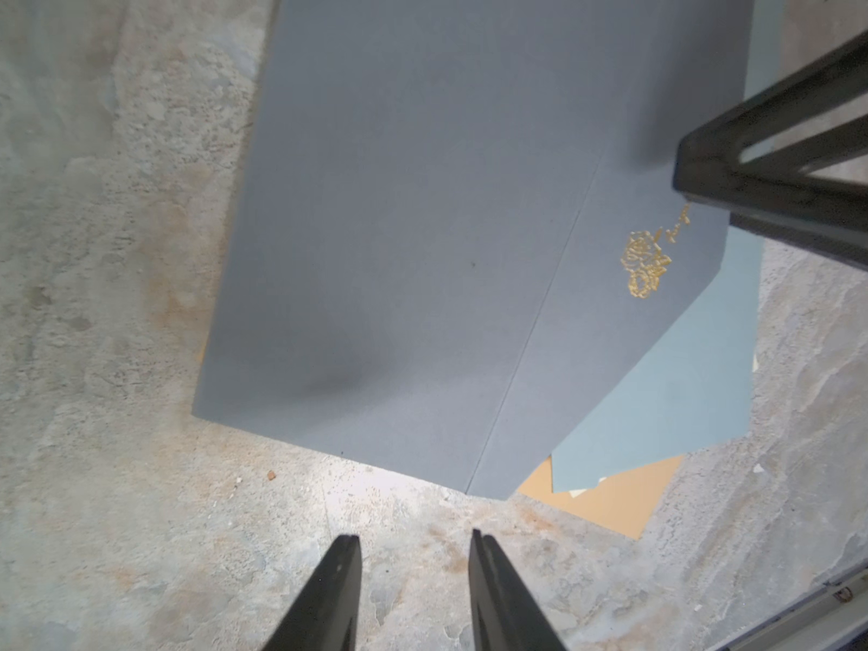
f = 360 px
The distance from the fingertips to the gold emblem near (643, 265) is 13 cm.
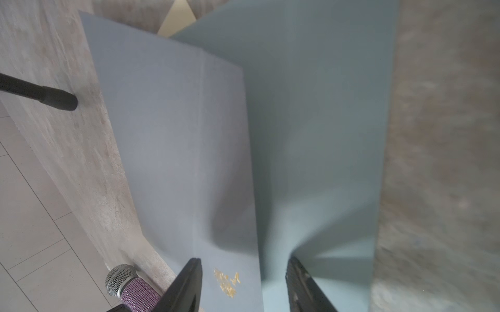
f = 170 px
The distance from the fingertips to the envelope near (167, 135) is 8 cm.
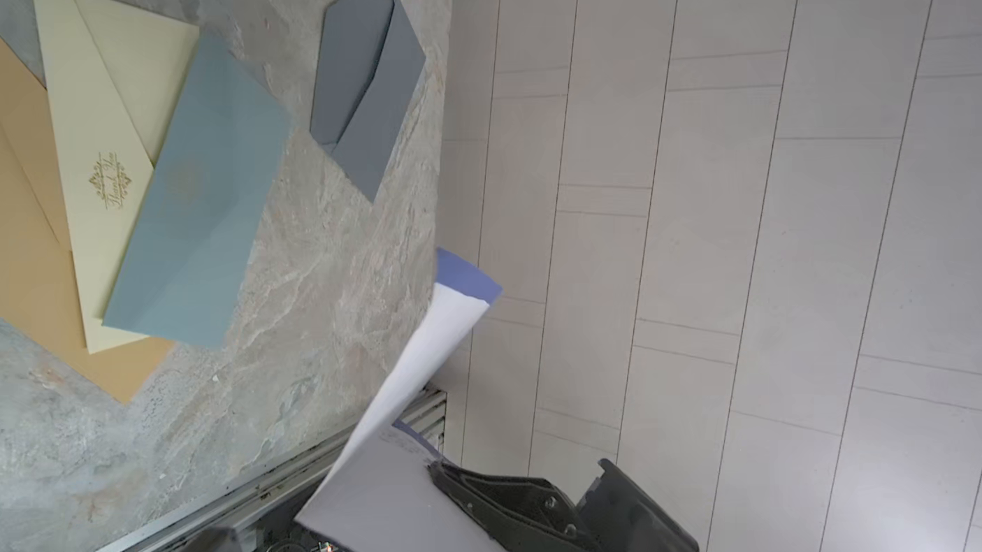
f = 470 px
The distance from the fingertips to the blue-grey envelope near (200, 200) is 36 cm.
